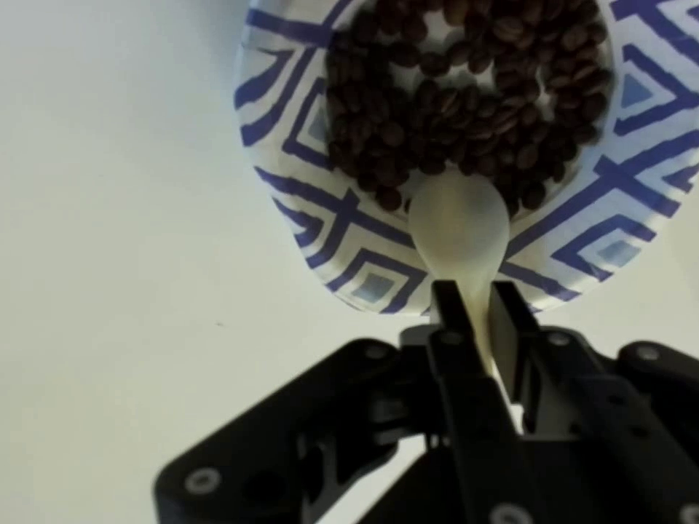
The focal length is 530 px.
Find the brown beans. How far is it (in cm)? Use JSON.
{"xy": [458, 124], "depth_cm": 18.4}
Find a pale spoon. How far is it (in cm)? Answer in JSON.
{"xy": [458, 226], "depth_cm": 17.9}
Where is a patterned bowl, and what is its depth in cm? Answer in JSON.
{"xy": [655, 145], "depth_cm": 17.3}
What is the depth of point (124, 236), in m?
0.21
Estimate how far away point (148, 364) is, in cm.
23.6
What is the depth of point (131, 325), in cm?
22.6
